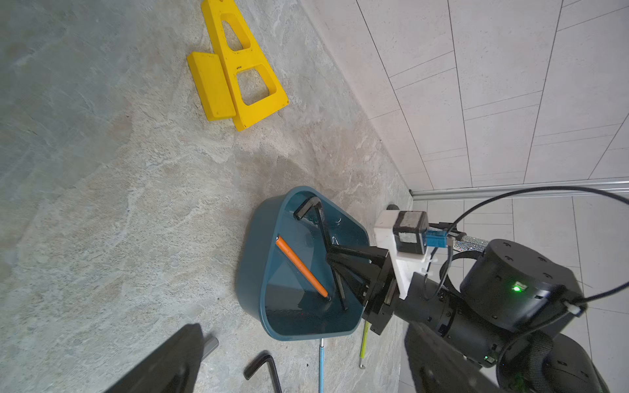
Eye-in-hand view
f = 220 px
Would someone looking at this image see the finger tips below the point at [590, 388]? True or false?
False.
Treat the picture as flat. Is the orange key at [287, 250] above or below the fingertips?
Above.
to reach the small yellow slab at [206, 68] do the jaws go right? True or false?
False.
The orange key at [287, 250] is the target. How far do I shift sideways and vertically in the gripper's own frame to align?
Left by 1.0 in; down by 4.0 in.
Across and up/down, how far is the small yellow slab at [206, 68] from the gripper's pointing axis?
Left by 4.0 in; up by 4.1 in.
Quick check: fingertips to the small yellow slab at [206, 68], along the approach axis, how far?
7.8 in.
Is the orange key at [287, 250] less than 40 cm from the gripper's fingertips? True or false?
True.
